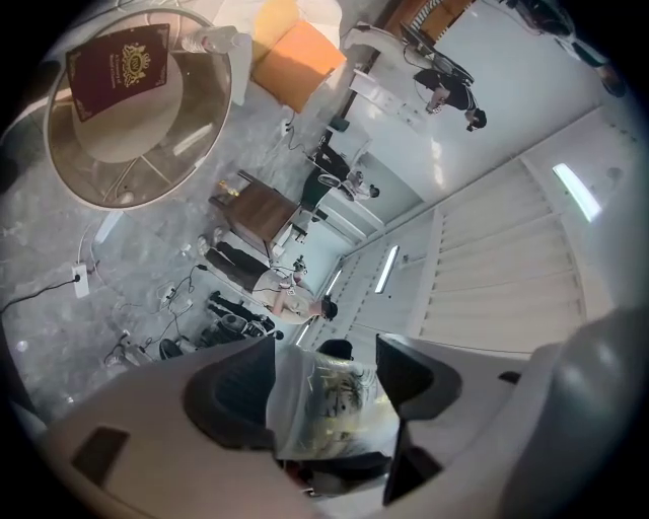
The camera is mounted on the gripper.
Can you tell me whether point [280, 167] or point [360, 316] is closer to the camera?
point [280, 167]
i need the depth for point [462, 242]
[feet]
6.6
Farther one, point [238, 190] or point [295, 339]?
point [295, 339]
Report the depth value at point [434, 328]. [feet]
5.6
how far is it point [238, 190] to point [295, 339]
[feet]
17.3
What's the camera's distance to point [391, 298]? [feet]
9.5
